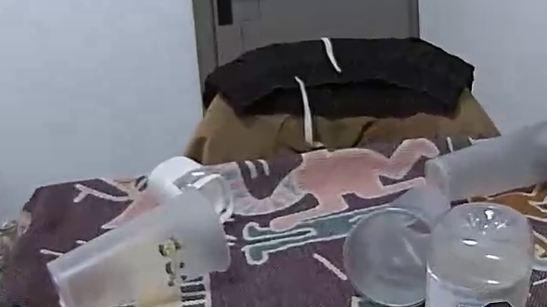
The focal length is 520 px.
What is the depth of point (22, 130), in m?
1.82
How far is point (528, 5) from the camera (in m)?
1.29
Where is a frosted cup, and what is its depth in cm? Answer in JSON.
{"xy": [140, 262], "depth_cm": 42.9}
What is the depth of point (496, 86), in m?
1.53
